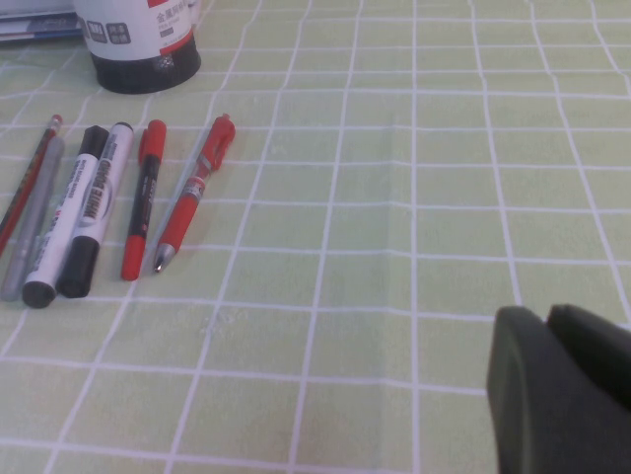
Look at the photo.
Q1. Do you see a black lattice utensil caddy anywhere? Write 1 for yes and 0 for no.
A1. 0

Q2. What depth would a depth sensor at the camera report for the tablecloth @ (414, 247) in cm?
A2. 31.1 cm

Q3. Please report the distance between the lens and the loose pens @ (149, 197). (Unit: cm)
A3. 34.6 cm

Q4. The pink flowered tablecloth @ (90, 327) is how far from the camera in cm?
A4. I'd need a view that shows the pink flowered tablecloth, and this one doesn't.

